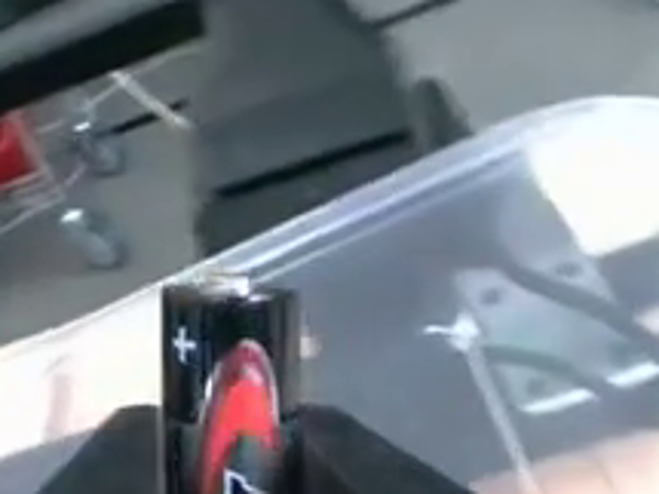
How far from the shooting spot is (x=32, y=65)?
0.734 meters

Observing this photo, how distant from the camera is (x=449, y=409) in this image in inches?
13.97

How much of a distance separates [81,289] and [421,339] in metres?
1.827

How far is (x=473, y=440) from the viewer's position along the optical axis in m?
0.364

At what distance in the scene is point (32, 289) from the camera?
2124mm

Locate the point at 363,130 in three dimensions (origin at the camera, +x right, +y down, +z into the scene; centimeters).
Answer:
(0.8, -3.3, 29.1)

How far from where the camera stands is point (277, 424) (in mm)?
93

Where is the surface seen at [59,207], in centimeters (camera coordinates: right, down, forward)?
(-61.4, -9.1, 219.3)

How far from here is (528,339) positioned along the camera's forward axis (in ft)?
1.122

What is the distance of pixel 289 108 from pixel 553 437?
160mm

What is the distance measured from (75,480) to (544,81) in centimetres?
221.3

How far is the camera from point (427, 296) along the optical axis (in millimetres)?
312

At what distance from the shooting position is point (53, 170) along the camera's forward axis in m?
2.235

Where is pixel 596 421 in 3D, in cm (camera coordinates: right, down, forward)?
(9.1, 6.2, 37.4)

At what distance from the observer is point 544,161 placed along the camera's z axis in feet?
0.905
